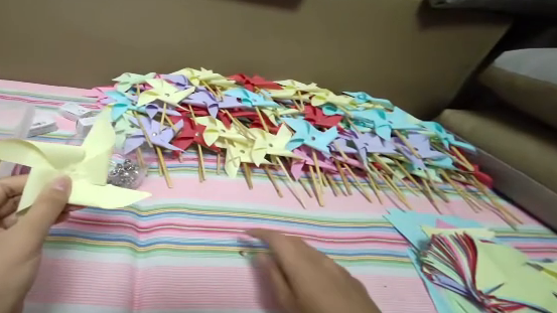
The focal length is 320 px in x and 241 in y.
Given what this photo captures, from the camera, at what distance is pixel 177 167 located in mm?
485

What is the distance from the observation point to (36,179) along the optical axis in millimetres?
181

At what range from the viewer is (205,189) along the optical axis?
0.47 meters

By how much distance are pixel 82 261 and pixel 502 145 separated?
0.80m

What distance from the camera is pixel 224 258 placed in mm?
374

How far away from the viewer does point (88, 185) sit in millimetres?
209

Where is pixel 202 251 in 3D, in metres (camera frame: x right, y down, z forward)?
(-0.086, 0.146, 0.371)

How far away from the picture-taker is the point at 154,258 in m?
0.34

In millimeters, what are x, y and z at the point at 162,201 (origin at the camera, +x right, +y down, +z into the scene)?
(-154, 84, 422)

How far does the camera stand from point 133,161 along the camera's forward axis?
0.46 metres

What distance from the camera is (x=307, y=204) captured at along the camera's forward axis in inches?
20.97

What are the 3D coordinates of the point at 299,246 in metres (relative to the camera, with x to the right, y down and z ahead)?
(0.014, 0.111, 0.327)

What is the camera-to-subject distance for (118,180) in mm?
410
